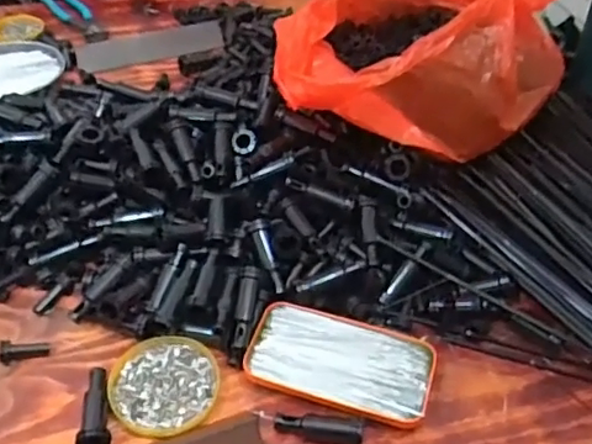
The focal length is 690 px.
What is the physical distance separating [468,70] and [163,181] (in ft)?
0.995

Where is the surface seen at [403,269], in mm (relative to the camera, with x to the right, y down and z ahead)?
(95, 41, 602)

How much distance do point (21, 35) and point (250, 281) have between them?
0.586 metres

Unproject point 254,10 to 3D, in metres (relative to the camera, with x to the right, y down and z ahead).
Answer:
(-0.061, -0.312, 1.000)

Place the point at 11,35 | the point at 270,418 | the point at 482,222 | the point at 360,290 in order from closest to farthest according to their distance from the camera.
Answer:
the point at 270,418
the point at 360,290
the point at 482,222
the point at 11,35

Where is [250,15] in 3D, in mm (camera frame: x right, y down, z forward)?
(-66, -301, 989)

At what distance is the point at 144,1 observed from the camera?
1056 mm

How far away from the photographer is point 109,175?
2.132 ft

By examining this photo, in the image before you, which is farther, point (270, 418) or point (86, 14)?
point (86, 14)

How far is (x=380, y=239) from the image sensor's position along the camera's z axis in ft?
1.984

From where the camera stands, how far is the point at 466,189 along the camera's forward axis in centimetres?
68.3

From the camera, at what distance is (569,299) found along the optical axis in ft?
1.980

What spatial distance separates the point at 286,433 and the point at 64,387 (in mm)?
179

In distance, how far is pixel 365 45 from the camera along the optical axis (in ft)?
2.547

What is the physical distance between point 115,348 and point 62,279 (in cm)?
9.0

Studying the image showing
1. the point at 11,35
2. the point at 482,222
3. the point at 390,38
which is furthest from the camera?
the point at 11,35

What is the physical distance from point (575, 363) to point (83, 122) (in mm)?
508

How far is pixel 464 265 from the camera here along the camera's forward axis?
62.4cm

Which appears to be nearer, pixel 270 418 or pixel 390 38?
pixel 270 418

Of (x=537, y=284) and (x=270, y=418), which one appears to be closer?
(x=270, y=418)

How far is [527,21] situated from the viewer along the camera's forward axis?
732mm

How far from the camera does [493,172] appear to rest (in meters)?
0.684

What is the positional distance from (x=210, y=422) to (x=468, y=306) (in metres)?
0.232
